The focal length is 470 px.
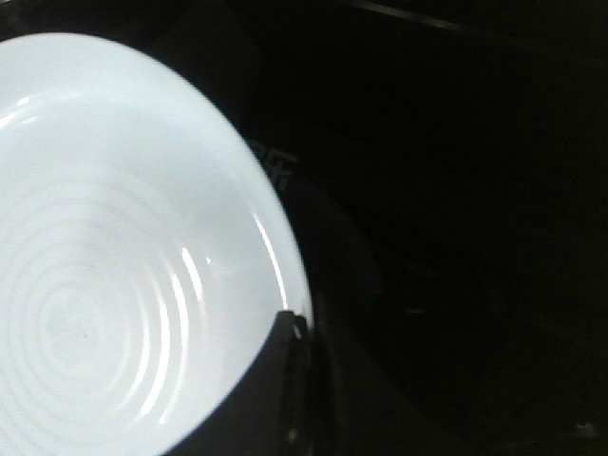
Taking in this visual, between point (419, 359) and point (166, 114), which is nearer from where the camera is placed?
point (166, 114)

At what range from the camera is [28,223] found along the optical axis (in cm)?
14.5

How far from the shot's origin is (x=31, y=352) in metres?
0.145

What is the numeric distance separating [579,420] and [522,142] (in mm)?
95

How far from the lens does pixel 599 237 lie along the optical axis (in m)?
0.160

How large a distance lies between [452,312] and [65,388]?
12.9 centimetres

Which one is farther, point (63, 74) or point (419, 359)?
point (419, 359)

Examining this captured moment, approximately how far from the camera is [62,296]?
0.143 metres

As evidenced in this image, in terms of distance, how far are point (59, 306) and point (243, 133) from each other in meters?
0.102

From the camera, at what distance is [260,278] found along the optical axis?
126mm

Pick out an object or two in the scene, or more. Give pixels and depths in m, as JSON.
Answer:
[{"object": "plate", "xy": [115, 247], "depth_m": 0.140}]

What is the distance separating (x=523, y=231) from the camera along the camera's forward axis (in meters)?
0.167

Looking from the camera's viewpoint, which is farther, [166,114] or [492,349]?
[492,349]

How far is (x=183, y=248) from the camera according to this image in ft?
0.449

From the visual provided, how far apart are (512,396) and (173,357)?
0.112 metres

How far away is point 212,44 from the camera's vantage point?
219mm

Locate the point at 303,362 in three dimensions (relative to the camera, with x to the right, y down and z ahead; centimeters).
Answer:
(0.0, 2.7, 8.9)

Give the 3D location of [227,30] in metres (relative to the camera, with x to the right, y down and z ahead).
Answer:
(-0.034, -0.086, 0.218)
